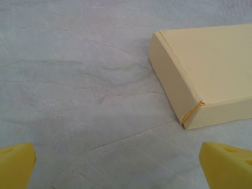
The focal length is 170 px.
How much up-down offset separates the orange box near <206, 72> from the TCP's approach line in the tool frame? -> 1.8 centimetres up.
How far in front of the tool tip does the orange box near <206, 72> sit along the gripper's axis, ignoring sideways offset? -> Approximately 7.8 centimetres.
Tell me whether the orange box near <206, 72> is left or right of the end effector. -> Right.
